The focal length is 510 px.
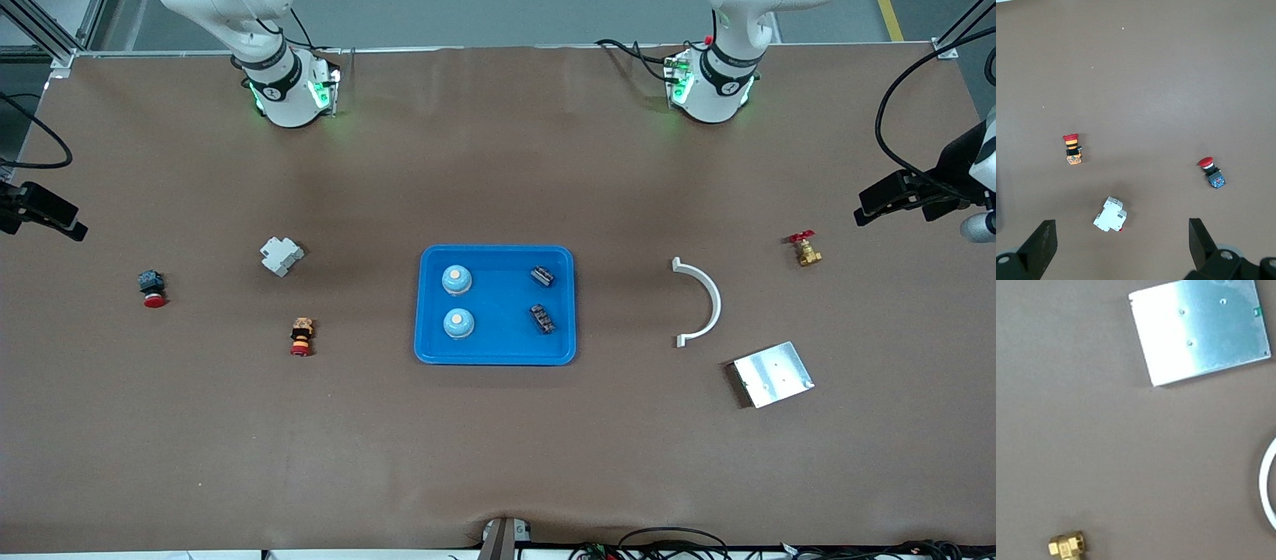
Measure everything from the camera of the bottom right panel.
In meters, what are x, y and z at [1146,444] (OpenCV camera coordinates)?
(0.014, 0.030, 0.601)

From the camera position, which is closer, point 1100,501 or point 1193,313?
point 1193,313

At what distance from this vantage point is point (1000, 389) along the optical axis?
62.5cm

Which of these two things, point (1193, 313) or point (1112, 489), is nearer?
point (1193, 313)

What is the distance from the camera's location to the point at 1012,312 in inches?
24.25

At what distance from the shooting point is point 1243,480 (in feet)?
1.915

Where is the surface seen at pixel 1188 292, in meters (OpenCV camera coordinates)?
(0.056, -0.132, 0.542)

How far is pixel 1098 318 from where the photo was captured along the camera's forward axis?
23.61 inches

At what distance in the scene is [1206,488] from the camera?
0.592 meters

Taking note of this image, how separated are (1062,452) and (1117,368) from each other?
11.8 centimetres

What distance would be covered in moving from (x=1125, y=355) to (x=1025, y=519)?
0.229 meters

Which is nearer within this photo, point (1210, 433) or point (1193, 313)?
point (1193, 313)

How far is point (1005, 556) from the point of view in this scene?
64.1 centimetres

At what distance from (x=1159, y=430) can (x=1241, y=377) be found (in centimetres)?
11.2

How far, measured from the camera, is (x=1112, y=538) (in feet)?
2.024

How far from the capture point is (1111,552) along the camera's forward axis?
61.9 centimetres

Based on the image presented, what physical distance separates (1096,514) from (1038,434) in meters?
0.115

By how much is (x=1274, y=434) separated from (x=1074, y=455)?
9.21 inches

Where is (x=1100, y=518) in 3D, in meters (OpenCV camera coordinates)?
(-0.041, 0.118, 0.618)

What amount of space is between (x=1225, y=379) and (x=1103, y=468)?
177 mm

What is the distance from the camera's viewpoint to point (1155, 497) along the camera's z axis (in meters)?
0.604
